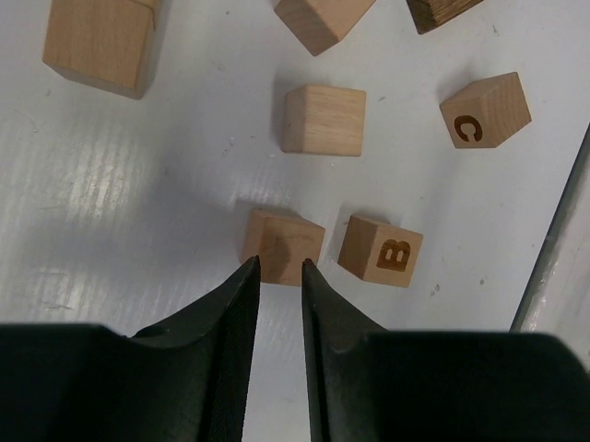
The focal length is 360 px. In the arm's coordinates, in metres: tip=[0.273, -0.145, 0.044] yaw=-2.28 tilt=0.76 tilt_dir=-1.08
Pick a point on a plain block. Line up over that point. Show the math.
Plain block: at (283, 241)
Spot straight below the gripper: (271, 258)
Gap right in the picture ≈ 0.005 m
Gap up in the picture ≈ 0.007 m
Picture right, in the arm's axes = (cos(yaw), sin(yaw)) = (cos(-2.28), sin(-2.28)) = (-0.651, -0.759)
Picture up, in the arm's axes = (-sin(yaw), cos(yaw)) = (0.759, -0.651)
Move = gap right · picture right + gap up · picture up = 0.005 · (-0.651, -0.759) + 0.007 · (0.759, -0.651) = (0.002, -0.008) m
New position = tip + move = (0.273, -0.145) + (0.002, -0.008) = (0.275, -0.153) m
Distance to move = √(0.002² + (-0.008)²) = 0.008 m
Lined up to begin with (within 0.02 m)? 0.008 < 0.02, so yes
